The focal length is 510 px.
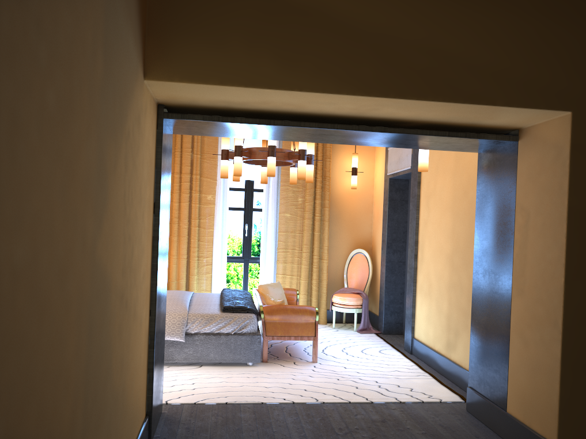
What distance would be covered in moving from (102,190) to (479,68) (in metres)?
2.23

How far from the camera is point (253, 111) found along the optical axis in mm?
3402

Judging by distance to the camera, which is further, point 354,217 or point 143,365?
point 354,217

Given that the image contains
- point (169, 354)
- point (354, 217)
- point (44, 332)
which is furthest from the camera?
point (354, 217)

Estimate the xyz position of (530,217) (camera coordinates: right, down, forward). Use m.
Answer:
(1.59, -0.02, 3.42)

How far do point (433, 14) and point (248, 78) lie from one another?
1129 millimetres

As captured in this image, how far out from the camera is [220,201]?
7391 mm

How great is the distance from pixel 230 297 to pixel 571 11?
418 cm

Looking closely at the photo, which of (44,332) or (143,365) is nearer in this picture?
(44,332)

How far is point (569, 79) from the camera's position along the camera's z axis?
3.06 metres

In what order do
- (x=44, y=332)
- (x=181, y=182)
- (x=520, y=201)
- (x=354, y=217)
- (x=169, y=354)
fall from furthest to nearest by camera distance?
1. (x=354, y=217)
2. (x=181, y=182)
3. (x=169, y=354)
4. (x=520, y=201)
5. (x=44, y=332)

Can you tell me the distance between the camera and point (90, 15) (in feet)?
5.50

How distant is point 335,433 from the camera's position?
3.57 metres

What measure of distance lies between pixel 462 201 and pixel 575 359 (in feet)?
6.93

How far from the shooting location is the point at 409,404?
423cm

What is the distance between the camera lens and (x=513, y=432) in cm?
346

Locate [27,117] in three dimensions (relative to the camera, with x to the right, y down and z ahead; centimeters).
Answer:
(-61, -24, 118)

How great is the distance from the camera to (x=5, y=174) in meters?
1.07

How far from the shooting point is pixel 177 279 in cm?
726

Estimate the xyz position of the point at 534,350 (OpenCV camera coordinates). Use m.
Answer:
(1.57, 0.85, 3.31)

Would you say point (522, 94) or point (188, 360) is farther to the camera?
point (188, 360)

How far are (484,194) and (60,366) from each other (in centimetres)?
343

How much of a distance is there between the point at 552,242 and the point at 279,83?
1943mm
